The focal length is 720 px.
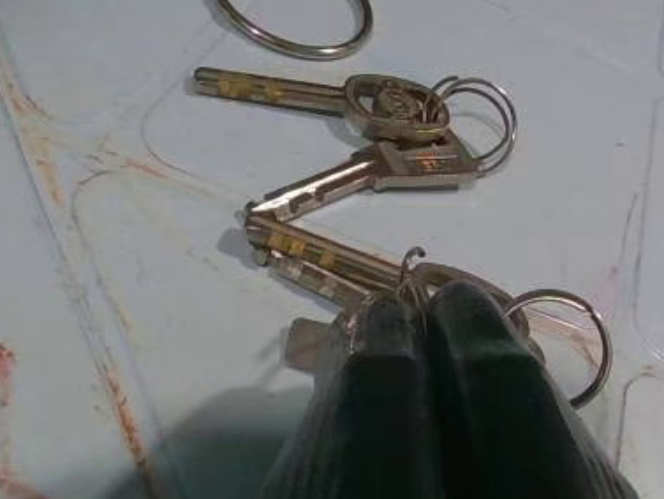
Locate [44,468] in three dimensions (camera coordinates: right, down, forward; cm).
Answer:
(-3.7, 2.8, 9.3)

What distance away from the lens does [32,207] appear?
11.6 cm

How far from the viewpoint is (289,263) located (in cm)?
12.4

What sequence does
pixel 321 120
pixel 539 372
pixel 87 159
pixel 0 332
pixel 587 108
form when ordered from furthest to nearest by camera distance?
pixel 587 108 > pixel 321 120 > pixel 87 159 > pixel 0 332 > pixel 539 372

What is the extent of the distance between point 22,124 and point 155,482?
6.7cm

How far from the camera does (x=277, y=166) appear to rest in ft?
0.456

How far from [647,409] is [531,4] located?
13.3 centimetres

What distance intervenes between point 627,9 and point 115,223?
19.6cm

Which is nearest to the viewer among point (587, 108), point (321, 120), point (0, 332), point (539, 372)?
point (539, 372)

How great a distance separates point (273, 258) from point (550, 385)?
61mm

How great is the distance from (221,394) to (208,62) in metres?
0.074

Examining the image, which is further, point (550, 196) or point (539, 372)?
point (550, 196)

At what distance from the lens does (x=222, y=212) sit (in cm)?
12.8

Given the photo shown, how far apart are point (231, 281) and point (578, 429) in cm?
6.6

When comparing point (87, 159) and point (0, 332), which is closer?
point (0, 332)

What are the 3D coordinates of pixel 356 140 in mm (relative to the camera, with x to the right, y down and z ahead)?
(5, -23, 151)

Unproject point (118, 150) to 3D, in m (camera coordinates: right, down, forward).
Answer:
(-0.038, -0.017, 0.129)

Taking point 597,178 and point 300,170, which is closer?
point 300,170

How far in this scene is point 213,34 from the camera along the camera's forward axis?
0.156m

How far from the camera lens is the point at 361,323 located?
0.350ft

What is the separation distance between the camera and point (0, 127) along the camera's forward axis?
124 millimetres

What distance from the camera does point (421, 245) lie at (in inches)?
5.45

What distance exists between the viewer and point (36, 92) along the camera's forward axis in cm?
13.1
